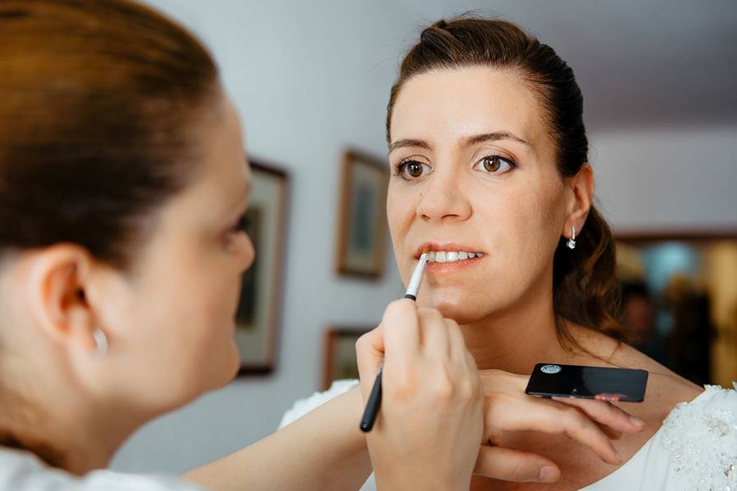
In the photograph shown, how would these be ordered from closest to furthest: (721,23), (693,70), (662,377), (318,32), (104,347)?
1. (104,347)
2. (662,377)
3. (318,32)
4. (721,23)
5. (693,70)

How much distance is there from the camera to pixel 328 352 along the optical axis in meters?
2.57

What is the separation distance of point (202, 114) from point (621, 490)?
2.68 ft

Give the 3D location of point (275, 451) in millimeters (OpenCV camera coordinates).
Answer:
(-125, 277, 972)

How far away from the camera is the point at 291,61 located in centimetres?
244

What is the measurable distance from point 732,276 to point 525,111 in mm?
7233

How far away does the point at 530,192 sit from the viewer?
3.68ft

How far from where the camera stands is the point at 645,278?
7517 millimetres

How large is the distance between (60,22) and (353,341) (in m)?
2.23

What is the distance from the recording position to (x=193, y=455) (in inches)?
79.1

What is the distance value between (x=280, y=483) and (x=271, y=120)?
157 centimetres

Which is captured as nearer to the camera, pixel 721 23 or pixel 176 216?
pixel 176 216

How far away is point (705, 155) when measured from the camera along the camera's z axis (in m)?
5.02

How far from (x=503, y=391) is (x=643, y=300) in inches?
165

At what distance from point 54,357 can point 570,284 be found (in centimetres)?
103

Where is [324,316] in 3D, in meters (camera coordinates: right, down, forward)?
(-0.16, 0.25, 2.60)

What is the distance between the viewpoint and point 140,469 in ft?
6.09

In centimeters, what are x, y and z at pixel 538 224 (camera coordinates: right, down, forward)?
(26, -3, 113)

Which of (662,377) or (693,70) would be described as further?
(693,70)

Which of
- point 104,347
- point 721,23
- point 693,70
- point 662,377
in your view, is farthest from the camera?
point 693,70

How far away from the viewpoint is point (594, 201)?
1.50m

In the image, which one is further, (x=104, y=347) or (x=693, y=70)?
(x=693, y=70)

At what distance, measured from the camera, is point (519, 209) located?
1.11 meters
